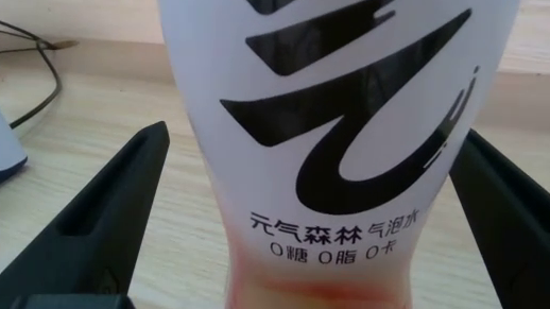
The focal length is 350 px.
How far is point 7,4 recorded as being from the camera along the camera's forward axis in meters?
0.593

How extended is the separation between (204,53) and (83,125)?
0.324m

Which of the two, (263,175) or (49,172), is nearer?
(263,175)

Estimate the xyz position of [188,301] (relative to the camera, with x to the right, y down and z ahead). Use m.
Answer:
(-0.044, 0.075, 0.179)

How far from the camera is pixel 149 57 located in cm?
47.4

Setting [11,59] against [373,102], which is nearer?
[373,102]

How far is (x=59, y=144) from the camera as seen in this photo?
1.003 feet

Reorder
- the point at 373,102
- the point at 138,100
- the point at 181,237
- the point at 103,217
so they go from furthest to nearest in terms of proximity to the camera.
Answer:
the point at 138,100 → the point at 181,237 → the point at 103,217 → the point at 373,102

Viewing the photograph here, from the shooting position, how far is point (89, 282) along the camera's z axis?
69 mm

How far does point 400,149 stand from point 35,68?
53.9 cm

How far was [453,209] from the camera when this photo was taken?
215 millimetres

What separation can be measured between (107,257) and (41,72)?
473mm

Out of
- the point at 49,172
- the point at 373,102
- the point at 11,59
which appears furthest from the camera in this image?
the point at 11,59

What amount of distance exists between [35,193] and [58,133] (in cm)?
8.7

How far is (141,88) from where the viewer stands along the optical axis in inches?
15.46

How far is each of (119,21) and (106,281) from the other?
54.8 cm

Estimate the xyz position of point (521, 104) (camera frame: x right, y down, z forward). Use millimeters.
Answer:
(225, -45, 309)

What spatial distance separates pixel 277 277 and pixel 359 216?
2.8cm

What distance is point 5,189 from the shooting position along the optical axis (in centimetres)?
25.9

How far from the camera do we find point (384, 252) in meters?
0.080

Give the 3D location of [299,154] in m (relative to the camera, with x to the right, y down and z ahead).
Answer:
(0.004, 0.000, 0.062)

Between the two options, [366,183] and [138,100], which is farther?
[138,100]

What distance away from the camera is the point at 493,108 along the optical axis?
1.003ft
